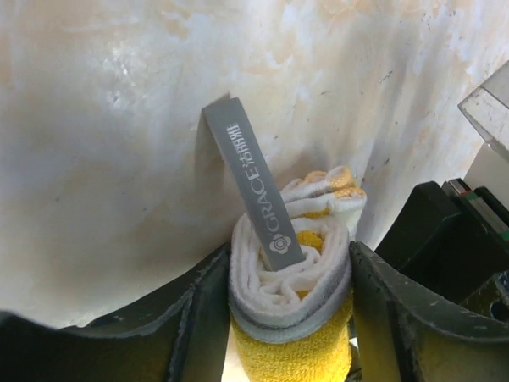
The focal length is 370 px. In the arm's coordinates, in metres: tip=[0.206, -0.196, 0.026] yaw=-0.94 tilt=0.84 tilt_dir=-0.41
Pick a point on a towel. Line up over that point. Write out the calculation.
Towel: pixel (290, 302)
Where the gripper would land: (259, 232)
Error right in the picture ≈ -0.024 m (as if seen from straight overhead; perspective puts the point's pixel right of the landing spot)
Error up in the picture ≈ 0.005 m (as if seen from straight overhead; perspective puts the point's pixel below the landing spot)
Picture right, in the arm's axes = (cos(yaw), sin(yaw)) = (cos(-0.94), sin(-0.94)) = (0.590, -0.808)
Picture up, in the arm's axes = (-sin(yaw), cos(yaw)) = (0.808, 0.590)
Move = error right * picture right + error up * picture up = -0.024 * (0.590, -0.808) + 0.005 * (0.808, 0.590) = (-0.010, 0.022) m
Target = tip + move = (0.206, -0.196) + (-0.010, 0.022) = (0.196, -0.174) m
Length of the move = sqrt((-0.010)^2 + 0.022^2) = 0.024 m
Lined up already (within 0.02 m)? 0.024 >= 0.02, so no
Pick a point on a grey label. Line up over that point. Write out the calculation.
Grey label: pixel (225, 116)
Where the gripper would land: (259, 232)
Error right in the picture ≈ -0.018 m
Error up in the picture ≈ 0.057 m
Picture right, in the arm's axes = (cos(yaw), sin(yaw)) = (cos(-0.94), sin(-0.94)) = (0.590, -0.808)
Picture up, in the arm's axes = (-sin(yaw), cos(yaw)) = (0.808, 0.590)
Move = error right * picture right + error up * picture up = -0.018 * (0.590, -0.808) + 0.057 * (0.808, 0.590) = (0.035, 0.048) m
Target = tip + move = (0.206, -0.196) + (0.035, 0.048) = (0.241, -0.148) m
Length of the move = sqrt(0.035^2 + 0.048^2) = 0.059 m
Lined up already (within 0.02 m)? 0.059 >= 0.02, so no
